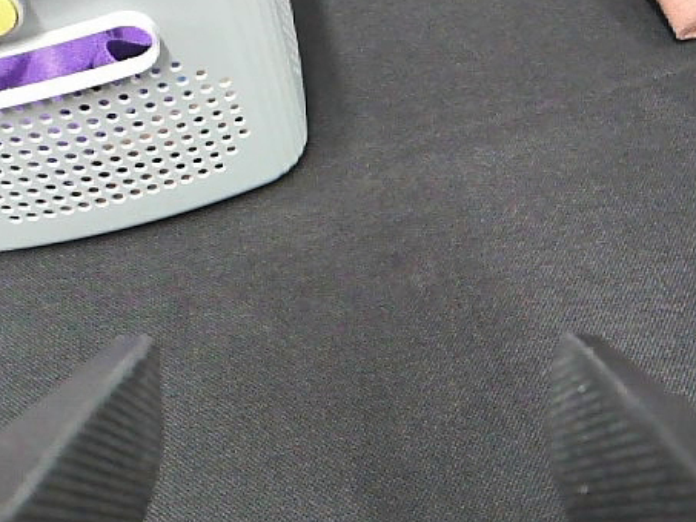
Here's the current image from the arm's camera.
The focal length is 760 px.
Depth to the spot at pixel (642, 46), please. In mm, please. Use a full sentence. From the viewpoint of this photo, the spot at pixel (642, 46) is 501 mm away.
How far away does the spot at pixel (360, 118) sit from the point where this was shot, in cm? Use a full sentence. From where the picture was taken, the spot at pixel (360, 118) is about 50.4 cm away.
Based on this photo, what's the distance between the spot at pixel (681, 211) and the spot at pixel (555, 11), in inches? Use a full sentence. A string stretched from the spot at pixel (681, 211) to the spot at pixel (555, 11) would measure 7.5 in.
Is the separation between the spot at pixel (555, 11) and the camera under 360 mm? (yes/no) No
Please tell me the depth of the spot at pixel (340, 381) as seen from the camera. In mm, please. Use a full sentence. The spot at pixel (340, 381) is at a depth of 401 mm.
